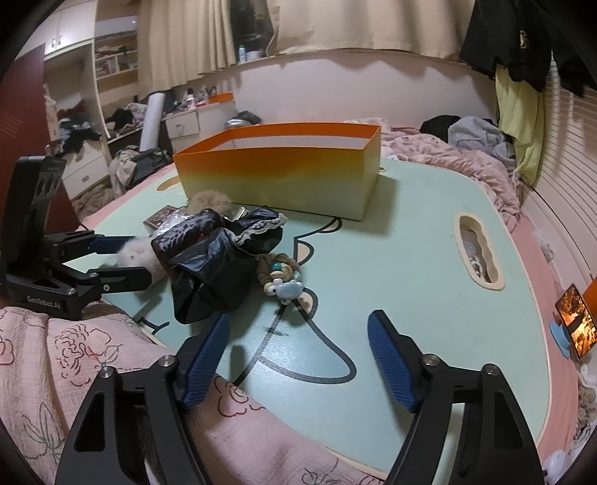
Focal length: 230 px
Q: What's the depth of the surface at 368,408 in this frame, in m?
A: About 0.091 m
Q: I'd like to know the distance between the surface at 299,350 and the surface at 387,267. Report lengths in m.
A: About 0.088 m
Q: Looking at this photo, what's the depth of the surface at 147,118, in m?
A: About 1.298 m
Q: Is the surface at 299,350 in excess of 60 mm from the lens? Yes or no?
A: Yes
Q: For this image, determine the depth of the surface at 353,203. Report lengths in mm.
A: About 197 mm
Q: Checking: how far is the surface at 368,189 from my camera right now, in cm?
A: About 20.9 cm
